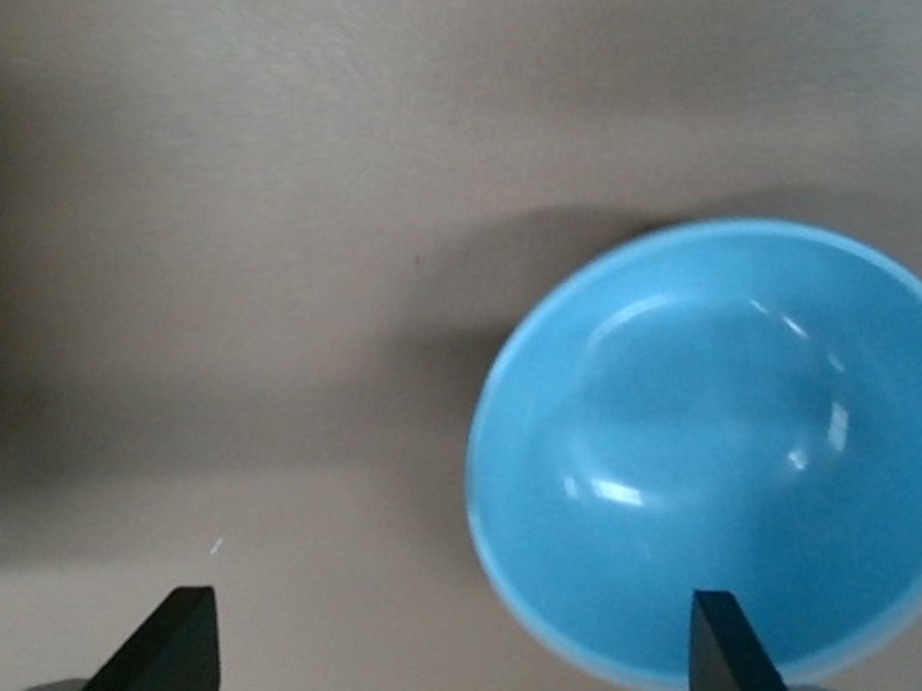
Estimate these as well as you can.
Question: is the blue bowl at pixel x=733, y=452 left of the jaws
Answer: no

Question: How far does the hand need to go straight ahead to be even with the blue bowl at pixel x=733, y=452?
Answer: 91 millimeters

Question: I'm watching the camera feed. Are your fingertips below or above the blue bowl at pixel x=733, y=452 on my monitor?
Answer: below

